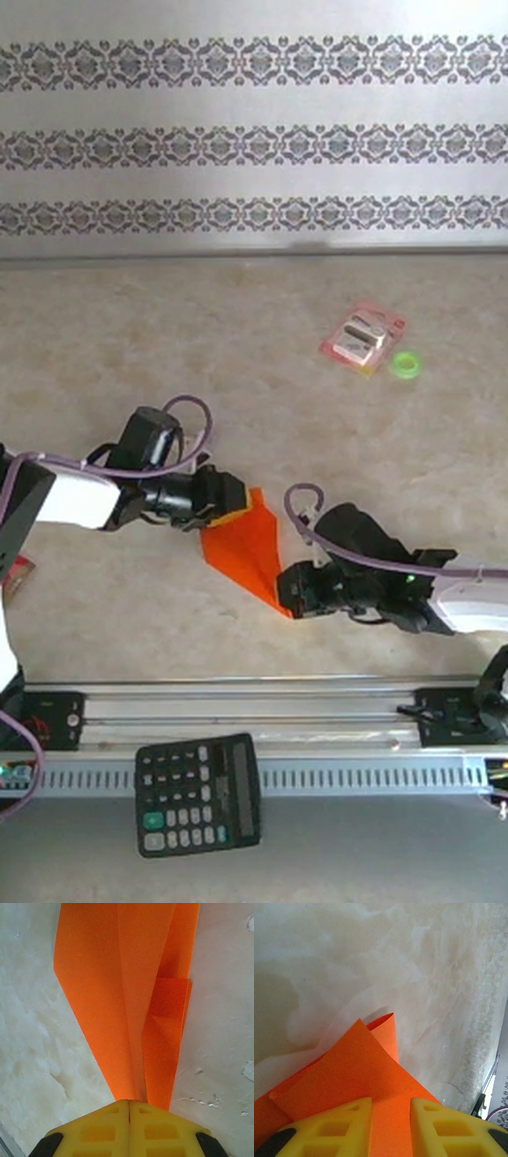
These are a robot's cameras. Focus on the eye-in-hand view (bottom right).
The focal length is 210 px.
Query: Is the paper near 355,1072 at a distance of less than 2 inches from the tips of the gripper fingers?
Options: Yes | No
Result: Yes
